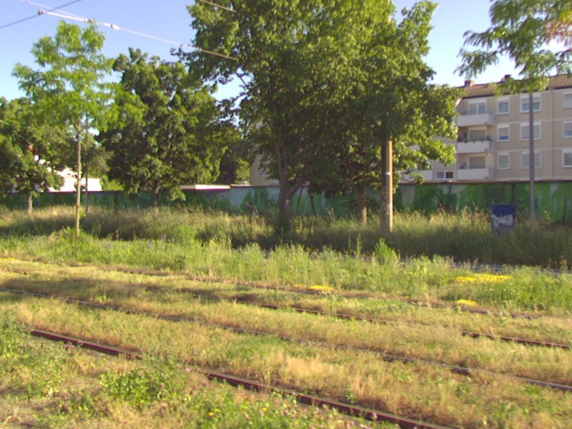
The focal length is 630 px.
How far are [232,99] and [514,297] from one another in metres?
16.1

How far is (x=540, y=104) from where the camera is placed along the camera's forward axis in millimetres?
65358

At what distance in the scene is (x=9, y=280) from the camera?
11.0 metres

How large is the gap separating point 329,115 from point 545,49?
12233mm

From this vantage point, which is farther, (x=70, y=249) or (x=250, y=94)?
(x=250, y=94)

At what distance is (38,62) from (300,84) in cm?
852

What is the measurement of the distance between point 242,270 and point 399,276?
295cm

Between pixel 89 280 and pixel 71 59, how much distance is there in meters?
7.75

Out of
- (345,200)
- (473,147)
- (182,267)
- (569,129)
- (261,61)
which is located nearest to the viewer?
(182,267)

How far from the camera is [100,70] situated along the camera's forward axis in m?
17.5

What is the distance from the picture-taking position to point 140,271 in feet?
43.2

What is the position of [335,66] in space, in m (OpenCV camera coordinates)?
(1.45, -4.28, 18.72)

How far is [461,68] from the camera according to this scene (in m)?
11.2

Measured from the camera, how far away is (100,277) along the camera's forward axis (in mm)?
11820

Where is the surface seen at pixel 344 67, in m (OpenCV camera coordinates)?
(1.74, -4.29, 18.98)

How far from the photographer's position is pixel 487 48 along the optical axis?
1022 centimetres

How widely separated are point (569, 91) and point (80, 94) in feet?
191

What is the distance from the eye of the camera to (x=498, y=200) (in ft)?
94.8

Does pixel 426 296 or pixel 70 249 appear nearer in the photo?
pixel 426 296

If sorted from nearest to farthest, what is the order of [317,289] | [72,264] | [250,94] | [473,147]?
[317,289]
[72,264]
[250,94]
[473,147]

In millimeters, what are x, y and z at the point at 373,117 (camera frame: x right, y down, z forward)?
(3065, -3326, 22441)

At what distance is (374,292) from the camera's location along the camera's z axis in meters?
9.91

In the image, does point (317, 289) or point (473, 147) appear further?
point (473, 147)
